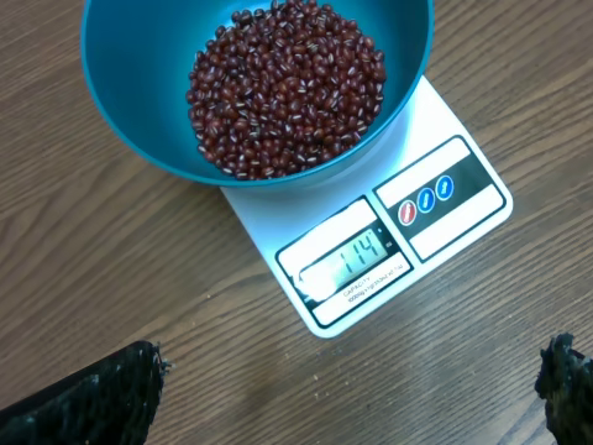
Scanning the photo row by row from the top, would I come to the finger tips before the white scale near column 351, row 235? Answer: no
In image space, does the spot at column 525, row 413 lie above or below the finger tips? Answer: below
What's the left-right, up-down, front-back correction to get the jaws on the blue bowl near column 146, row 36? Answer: 117 mm left, 68 mm up and 173 mm forward
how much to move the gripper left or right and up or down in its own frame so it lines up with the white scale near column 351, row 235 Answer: 3 mm left and 44 mm down
